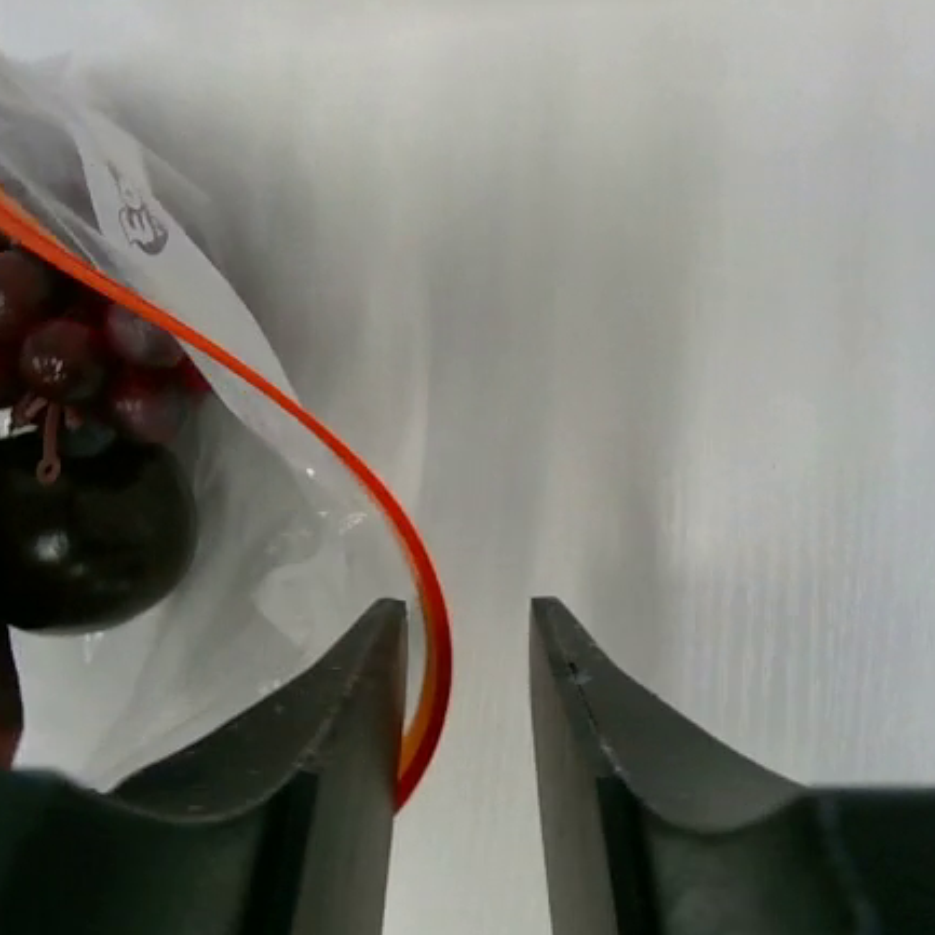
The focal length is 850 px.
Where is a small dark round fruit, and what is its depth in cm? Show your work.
Location: (89, 534)
Opposite edges: (65, 432), (96, 631)
Size in pixels = √((96 − 65)² + (631 − 432)²) = 201 px
True size ≈ 5.0 cm
Distance = focal length × true size ÷ size in pixels = 850 × 5.0 ÷ 201 = 21.1 cm
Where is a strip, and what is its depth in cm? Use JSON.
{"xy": [389, 504], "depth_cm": 23.9}
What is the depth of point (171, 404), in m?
0.209
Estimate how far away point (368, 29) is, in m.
0.257
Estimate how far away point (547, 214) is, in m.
0.233
